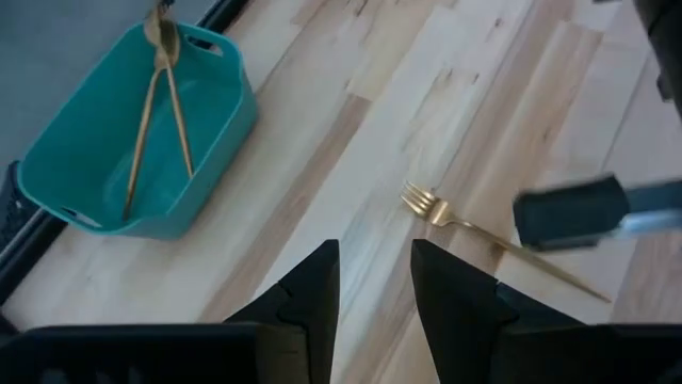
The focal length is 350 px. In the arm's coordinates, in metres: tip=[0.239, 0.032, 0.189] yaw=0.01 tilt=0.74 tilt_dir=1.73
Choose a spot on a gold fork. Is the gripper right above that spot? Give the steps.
Gold fork: at (448, 219)
Going straight down, the gripper lands at: (390, 304)
Gap right in the image ≈ 0.056 m
Gap up in the image ≈ 0.073 m
Image right, in the arm's axes = (cos(yaw), sin(yaw)) = (cos(0.01), sin(0.01)) = (1.000, 0.010)
Image up, in the arm's axes = (-sin(yaw), cos(yaw)) = (-0.010, 1.000)
Move = gap right × image right + gap up × image up = 0.056 × (1.000, 0.010) + 0.073 × (-0.010, 1.000) = (0.055, 0.074) m
Goal = tip + move = (0.239, 0.032) + (0.055, 0.074) = (0.294, 0.106) m
Length of the move = √(0.055² + 0.074²) = 0.092 m
Lined up (within 0.02 m)? 0.092 ≥ 0.02, so no
